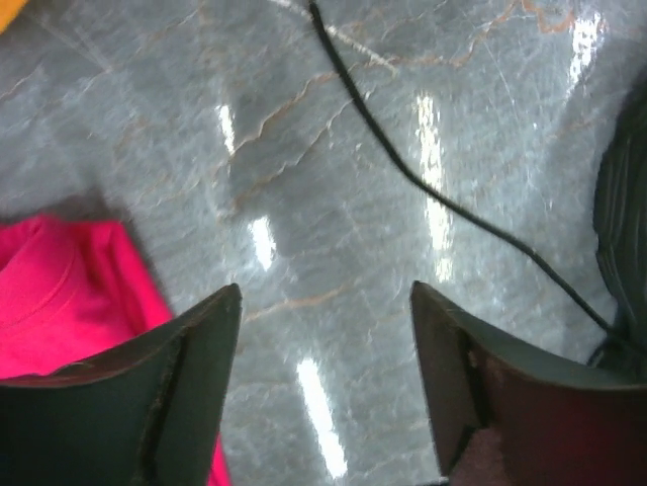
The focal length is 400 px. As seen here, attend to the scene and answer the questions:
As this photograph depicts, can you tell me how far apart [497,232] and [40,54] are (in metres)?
0.235

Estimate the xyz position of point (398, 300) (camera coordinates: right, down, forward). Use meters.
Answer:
(0.040, 0.032, 0.231)

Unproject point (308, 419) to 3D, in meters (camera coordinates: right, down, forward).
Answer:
(-0.014, 0.116, 0.262)

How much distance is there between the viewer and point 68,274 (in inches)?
6.58

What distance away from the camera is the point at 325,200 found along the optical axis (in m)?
0.204

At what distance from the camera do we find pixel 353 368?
0.813 ft

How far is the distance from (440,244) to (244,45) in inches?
5.50

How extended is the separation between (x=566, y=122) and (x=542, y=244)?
2.64 inches

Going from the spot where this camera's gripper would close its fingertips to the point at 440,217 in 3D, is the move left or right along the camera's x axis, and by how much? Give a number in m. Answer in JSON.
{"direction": "right", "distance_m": 0.061}

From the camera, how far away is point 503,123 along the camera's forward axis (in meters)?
0.195

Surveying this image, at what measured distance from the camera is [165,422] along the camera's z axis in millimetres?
81

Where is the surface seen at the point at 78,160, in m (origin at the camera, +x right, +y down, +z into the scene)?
(-0.119, -0.040, 0.186)

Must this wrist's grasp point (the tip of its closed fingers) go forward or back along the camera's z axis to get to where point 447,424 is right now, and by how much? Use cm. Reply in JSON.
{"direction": "back", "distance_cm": 4.6}

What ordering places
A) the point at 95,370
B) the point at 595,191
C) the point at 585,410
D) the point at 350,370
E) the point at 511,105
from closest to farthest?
the point at 585,410 < the point at 95,370 < the point at 511,105 < the point at 595,191 < the point at 350,370

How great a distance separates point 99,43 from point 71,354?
14.2 centimetres

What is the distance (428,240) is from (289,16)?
0.422 ft

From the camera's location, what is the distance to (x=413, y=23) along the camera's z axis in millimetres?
175

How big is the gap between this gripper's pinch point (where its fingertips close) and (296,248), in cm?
6.8

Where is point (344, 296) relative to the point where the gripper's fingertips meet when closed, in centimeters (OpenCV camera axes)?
(1.0, 1.1, 7.8)

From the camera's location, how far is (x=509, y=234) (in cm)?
22.0

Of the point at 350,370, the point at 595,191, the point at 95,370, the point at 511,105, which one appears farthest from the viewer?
the point at 350,370

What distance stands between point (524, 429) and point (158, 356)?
0.228 ft

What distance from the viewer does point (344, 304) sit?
22.9 centimetres

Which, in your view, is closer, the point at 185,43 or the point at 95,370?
the point at 95,370

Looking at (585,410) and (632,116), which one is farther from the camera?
(632,116)

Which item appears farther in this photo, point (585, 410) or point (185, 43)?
point (185, 43)

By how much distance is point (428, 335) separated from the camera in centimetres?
12.4
